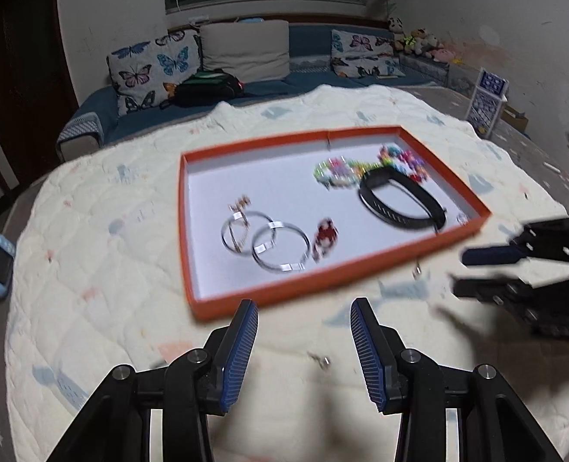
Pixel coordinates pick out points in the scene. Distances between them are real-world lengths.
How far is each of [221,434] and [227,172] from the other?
263mm

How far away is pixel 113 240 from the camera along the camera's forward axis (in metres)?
0.24

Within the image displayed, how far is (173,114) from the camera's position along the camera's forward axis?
1248mm

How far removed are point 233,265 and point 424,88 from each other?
0.72 m

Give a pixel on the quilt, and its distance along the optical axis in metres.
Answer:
[100, 262], 0.223 metres

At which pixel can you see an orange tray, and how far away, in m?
[331,278], 0.192 m

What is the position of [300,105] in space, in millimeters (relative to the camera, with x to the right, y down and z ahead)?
(25, -220, 433)

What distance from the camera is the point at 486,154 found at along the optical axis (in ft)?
1.12

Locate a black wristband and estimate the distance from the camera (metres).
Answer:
(403,202), 0.270 metres

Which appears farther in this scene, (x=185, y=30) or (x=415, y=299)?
(x=185, y=30)

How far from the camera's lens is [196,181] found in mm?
292

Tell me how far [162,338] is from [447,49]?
249.6 cm

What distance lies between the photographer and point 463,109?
0.52 m

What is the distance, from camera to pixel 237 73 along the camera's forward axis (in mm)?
1506

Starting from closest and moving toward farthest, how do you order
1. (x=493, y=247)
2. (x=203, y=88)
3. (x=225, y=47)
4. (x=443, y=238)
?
1. (x=493, y=247)
2. (x=443, y=238)
3. (x=203, y=88)
4. (x=225, y=47)

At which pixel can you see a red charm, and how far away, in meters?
[325, 237], 0.236 meters

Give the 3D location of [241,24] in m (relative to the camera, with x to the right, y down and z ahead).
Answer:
(-0.313, -1.357, 1.347)

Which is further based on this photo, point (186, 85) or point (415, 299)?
point (186, 85)

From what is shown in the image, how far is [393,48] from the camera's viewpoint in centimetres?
177.6

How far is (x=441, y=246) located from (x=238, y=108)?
383mm

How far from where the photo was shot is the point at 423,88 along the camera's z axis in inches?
23.38
